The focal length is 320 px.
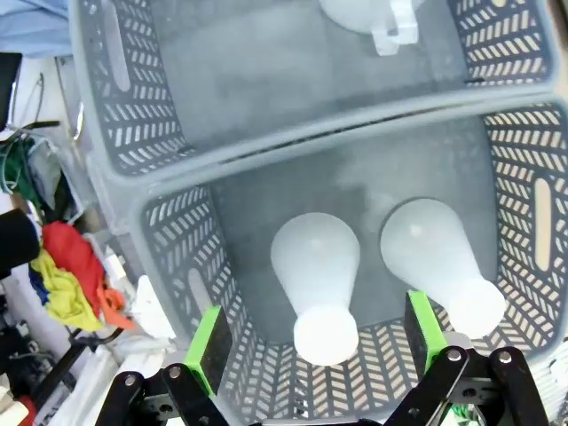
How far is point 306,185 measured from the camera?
29.6 centimetres

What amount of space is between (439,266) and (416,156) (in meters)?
0.111

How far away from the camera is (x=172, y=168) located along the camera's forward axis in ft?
0.567

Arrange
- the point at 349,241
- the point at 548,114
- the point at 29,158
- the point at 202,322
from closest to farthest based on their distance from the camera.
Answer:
the point at 202,322 → the point at 548,114 → the point at 349,241 → the point at 29,158

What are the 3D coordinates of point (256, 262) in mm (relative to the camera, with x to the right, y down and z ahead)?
(-30, 44, 320)

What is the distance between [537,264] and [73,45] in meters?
0.404

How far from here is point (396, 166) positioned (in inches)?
11.26

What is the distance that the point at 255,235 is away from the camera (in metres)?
0.312

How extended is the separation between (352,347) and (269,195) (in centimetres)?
16.5

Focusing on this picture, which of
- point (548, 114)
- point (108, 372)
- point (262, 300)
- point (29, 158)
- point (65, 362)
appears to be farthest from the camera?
point (108, 372)

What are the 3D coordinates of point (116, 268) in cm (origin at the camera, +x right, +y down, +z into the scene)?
(-71.1, 21.0, 121.2)

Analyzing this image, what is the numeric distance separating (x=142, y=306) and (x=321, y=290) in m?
1.343

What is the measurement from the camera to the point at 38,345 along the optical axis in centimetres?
158.2

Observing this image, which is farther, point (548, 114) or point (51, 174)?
point (51, 174)

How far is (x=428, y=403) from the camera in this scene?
71 mm

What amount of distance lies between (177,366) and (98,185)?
1.367 metres

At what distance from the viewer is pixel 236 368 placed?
268 millimetres

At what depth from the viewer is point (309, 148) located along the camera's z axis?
167mm

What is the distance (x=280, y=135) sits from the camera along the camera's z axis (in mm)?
164

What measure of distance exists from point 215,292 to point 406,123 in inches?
8.08

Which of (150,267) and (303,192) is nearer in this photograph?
(150,267)

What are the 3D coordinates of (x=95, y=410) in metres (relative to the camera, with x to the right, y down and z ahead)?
(-0.856, 0.860, 1.077)

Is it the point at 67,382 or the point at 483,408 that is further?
the point at 67,382
